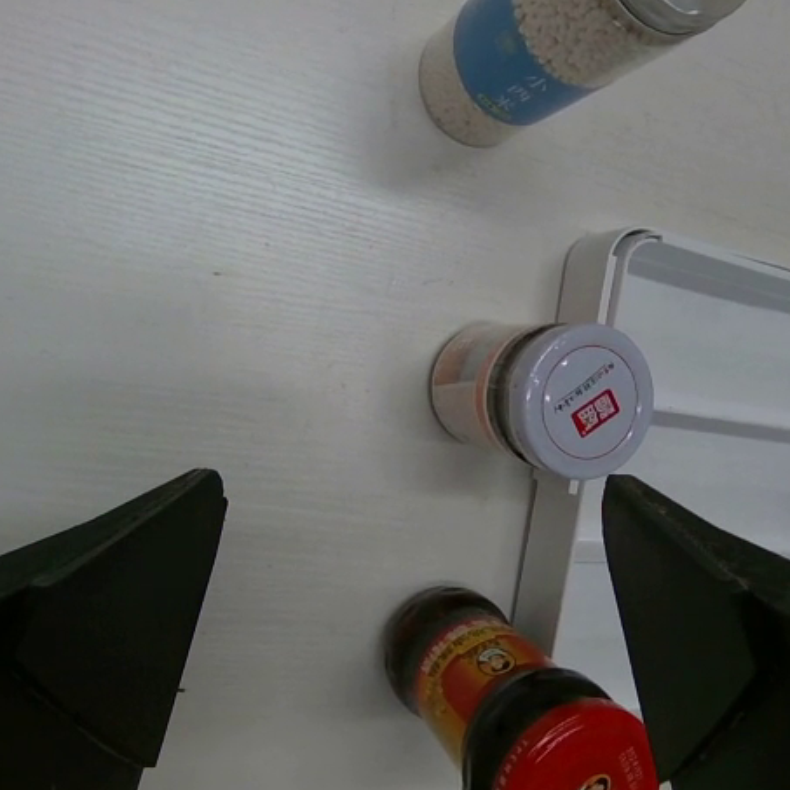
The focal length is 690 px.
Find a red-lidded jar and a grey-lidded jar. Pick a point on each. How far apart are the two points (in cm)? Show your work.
Red-lidded jar: at (544, 752), depth ≈ 22.5 cm
Grey-lidded jar: at (525, 51), depth ≈ 24.6 cm
Offset across the image ≈ 24.3 cm
Depth offset = 24.6 - 22.5 = 2.1 cm
Straight-line distance = √(offset across the image² + depth offset²) = √(24.3² + 2.1²) = 24.4 cm
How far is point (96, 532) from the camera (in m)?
0.10
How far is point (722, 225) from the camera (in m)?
0.40
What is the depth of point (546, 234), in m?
0.36
